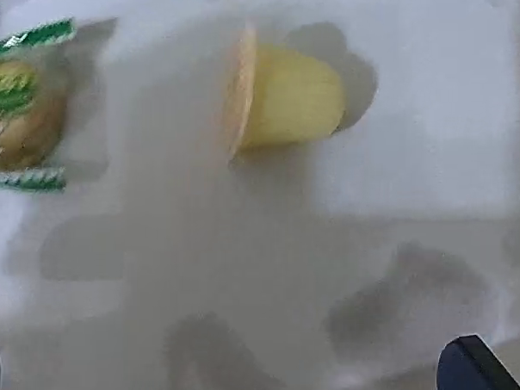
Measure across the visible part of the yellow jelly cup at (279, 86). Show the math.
Real span ≈ 3.3 cm
Opposite edges: (272, 44), (290, 143)
Span in the image = sqrt((290 - 272)^2 + (143 - 44)^2) = 101 px
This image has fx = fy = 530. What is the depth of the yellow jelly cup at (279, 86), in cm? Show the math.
Distance = focal length * real span / span in the image = 530 * 3.3 / 101 = 17.3 cm
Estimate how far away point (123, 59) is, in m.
0.223
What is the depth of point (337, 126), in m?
0.193
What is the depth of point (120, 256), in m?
0.184
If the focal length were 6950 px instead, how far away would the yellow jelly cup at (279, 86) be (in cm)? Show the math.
Distance = focal length * real span / span in the image = 6950 * 3.3 / 101 = 227.1 cm
